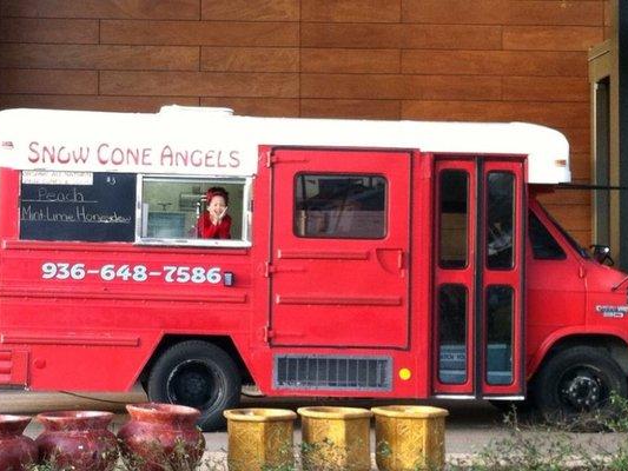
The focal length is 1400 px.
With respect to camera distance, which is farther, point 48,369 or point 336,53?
point 336,53

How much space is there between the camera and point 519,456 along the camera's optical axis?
368 inches

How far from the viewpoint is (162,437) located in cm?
885

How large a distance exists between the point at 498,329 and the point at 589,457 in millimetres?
3527

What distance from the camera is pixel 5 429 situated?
28.0 ft

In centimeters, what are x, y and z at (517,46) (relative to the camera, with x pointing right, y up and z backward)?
(287, 266, -1972)

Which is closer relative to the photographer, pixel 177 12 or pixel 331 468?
pixel 331 468

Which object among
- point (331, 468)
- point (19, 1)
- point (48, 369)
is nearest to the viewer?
point (331, 468)

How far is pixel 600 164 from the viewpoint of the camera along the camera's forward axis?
1957cm

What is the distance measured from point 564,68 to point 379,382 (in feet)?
28.1

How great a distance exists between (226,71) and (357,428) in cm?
1069

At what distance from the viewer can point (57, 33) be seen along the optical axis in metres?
19.3

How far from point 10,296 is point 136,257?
1162 millimetres

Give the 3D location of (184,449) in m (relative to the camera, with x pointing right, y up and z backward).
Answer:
(-0.81, -1.34, -8.77)

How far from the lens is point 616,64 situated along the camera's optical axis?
18198 mm

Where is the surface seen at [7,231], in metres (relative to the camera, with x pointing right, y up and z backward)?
(-2.72, 0.04, -12.43)

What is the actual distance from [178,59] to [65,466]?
11.5 metres

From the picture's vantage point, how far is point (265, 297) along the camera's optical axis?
41.3ft

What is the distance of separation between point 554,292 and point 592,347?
657mm

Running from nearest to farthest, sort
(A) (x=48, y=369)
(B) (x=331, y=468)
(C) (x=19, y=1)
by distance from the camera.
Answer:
(B) (x=331, y=468), (A) (x=48, y=369), (C) (x=19, y=1)

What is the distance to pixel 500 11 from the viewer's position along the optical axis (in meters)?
19.7

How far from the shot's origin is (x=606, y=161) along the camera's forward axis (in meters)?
19.5

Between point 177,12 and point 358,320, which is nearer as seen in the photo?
point 358,320
